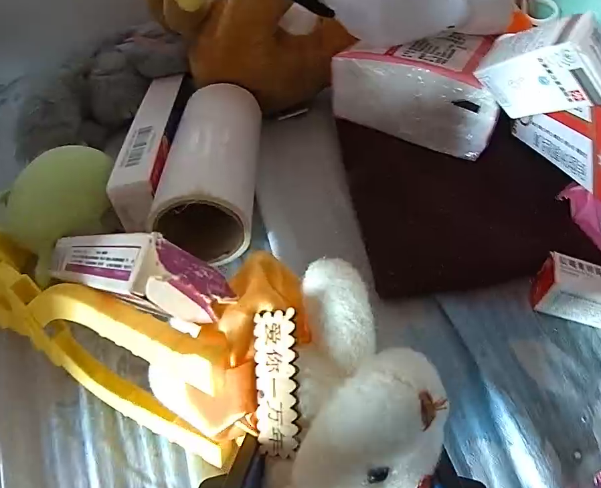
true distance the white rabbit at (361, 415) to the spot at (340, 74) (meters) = 0.190
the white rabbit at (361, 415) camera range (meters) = 0.076
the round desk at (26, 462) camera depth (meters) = 0.130
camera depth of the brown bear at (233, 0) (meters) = 0.193
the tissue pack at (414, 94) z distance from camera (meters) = 0.201
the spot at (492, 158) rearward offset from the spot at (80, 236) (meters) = 0.045
